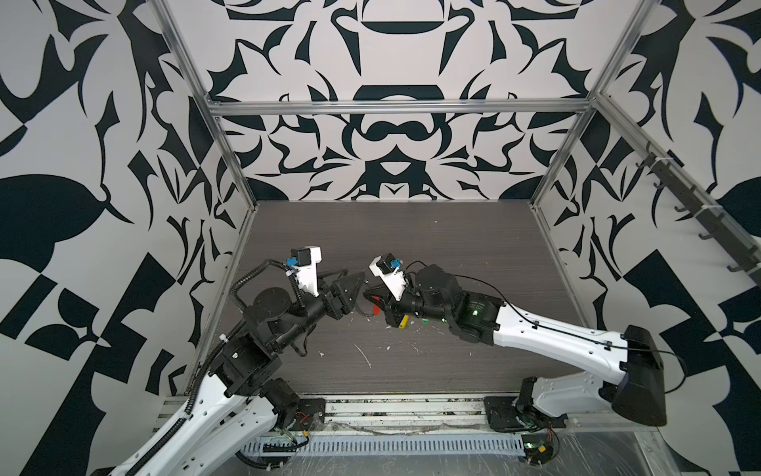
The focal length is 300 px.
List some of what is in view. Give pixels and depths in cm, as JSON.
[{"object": "aluminium base rail", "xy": [348, 415], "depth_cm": 76.3}, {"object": "white slotted cable duct", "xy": [497, 444], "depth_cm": 71.6}]
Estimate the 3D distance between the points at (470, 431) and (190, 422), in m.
0.608
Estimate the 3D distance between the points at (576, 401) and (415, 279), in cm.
36.2
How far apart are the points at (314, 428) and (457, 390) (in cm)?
37.3
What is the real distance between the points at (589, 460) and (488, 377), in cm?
26.2
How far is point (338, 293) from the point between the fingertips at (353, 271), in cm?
7.5
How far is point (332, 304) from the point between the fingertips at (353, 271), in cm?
10.6
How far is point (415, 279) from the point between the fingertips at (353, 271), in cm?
15.8
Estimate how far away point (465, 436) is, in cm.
72.4
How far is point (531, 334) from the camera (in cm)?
47.9
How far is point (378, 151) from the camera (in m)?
1.104
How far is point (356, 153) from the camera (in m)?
1.108
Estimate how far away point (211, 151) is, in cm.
99.9
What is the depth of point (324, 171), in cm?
117.0
